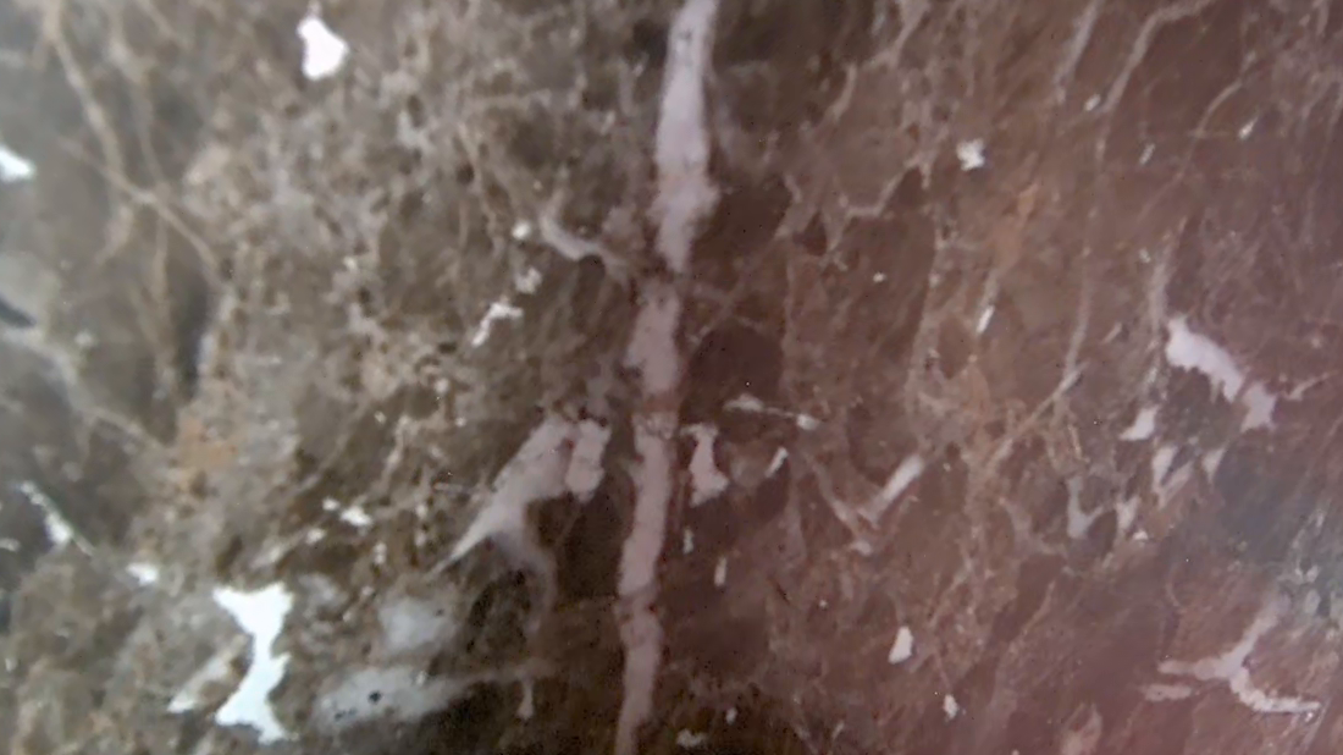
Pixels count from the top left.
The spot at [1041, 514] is 0 mm above the tabletop.
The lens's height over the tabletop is 80 mm.
